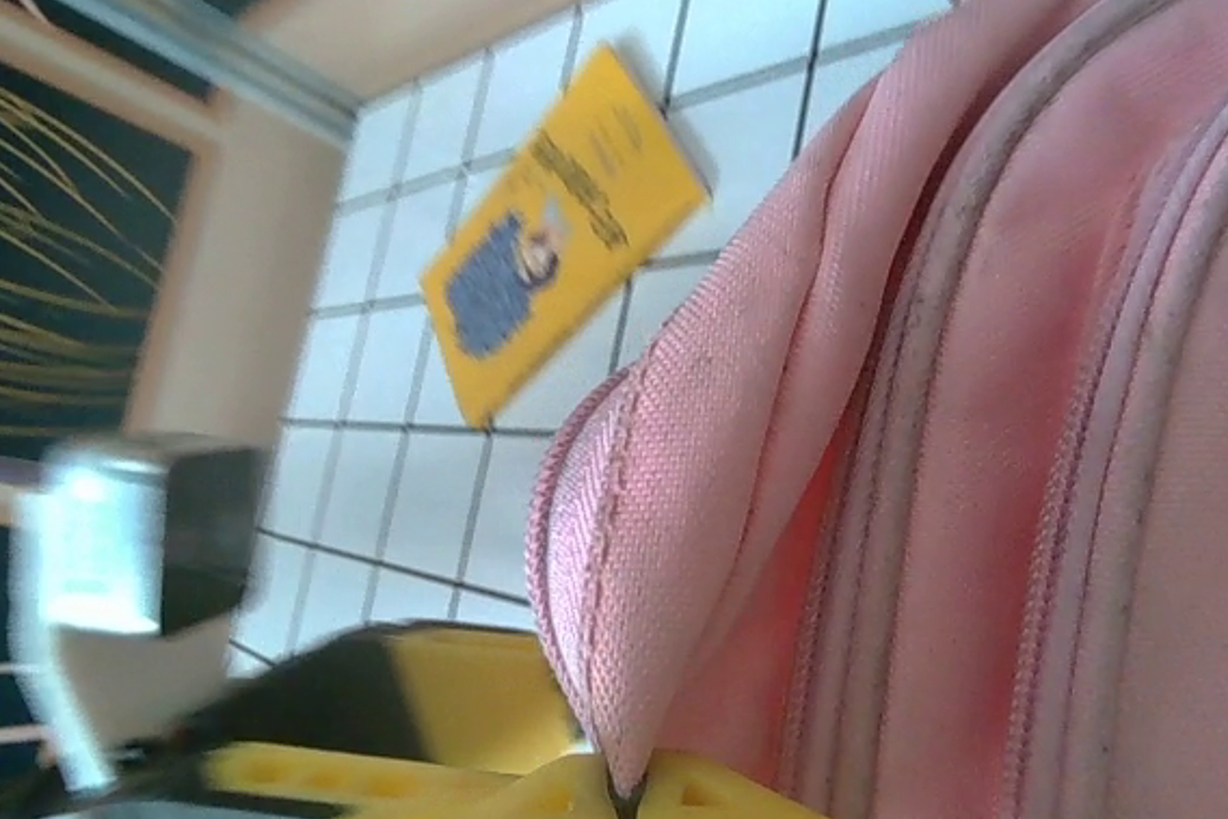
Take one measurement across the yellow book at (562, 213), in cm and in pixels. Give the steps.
Actual size: about 21.1 cm
Endpoints: (438, 340), (663, 112)
Size in pixels = sqrt((663 - 438)^2 + (340 - 112)^2) = 320 px
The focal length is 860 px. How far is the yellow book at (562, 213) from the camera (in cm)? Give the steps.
Depth = focal length * actual size / size in pixels = 860 * 21.1 / 320 = 56.7 cm
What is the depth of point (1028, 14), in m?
0.125
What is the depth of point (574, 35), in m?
0.578
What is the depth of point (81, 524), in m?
0.181
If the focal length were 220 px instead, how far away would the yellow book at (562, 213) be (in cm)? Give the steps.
Depth = focal length * actual size / size in pixels = 220 * 21.1 / 320 = 14.5 cm
